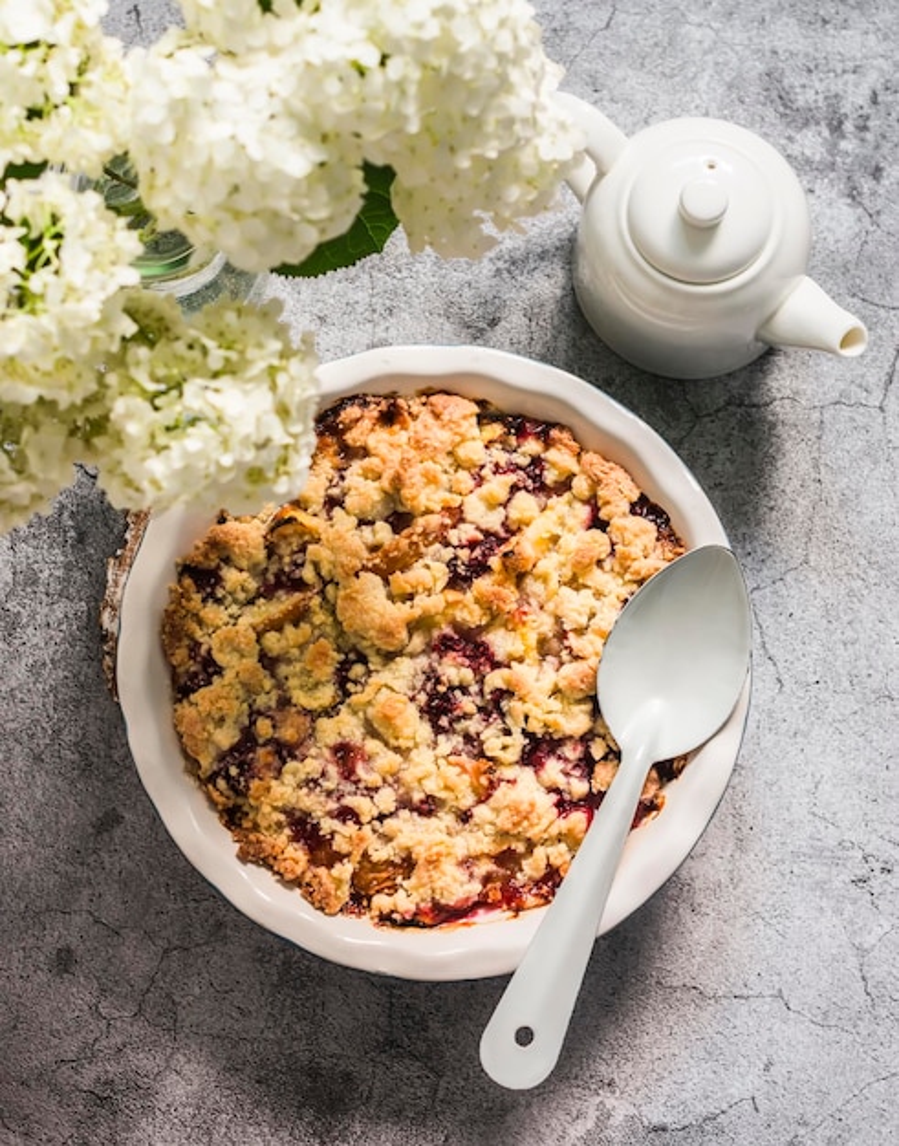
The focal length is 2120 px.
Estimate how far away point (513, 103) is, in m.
0.640
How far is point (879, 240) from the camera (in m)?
0.993
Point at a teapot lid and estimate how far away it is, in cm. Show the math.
Pixel: (700, 211)
Edge pixels: (649, 262), (753, 158)
Apparent span = √((753 − 649)² + (262 − 158)²) = 147 px
Real span ≈ 6.1 cm
Depth = focal length × real span / apparent span = 2120 × 6.1 / 147 = 88.0 cm
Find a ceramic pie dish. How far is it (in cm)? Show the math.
Pixel: (264, 885)
Edge pixels: (270, 929), (588, 385)
Apparent span = √((588 − 270)² + (929 − 385)²) = 630 px
Real span ≈ 26.2 cm
Depth = focal length × real span / apparent span = 2120 × 26.2 / 630 = 88.2 cm
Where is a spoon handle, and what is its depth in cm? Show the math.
Pixel: (561, 943)
Edge pixels: (506, 1086), (645, 742)
Apparent span = √((645 − 506)² + (1086 − 742)²) = 371 px
Real span ≈ 14.8 cm
Depth = focal length × real span / apparent span = 2120 × 14.8 / 371 = 84.6 cm
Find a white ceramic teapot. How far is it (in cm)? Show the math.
Pixel: (698, 248)
Edge pixels: (559, 97), (855, 354)
Apparent span = √((855 − 559)² + (354 − 97)²) = 392 px
Real span ≈ 16.4 cm
Depth = focal length × real span / apparent span = 2120 × 16.4 / 392 = 88.7 cm
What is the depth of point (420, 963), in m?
0.871
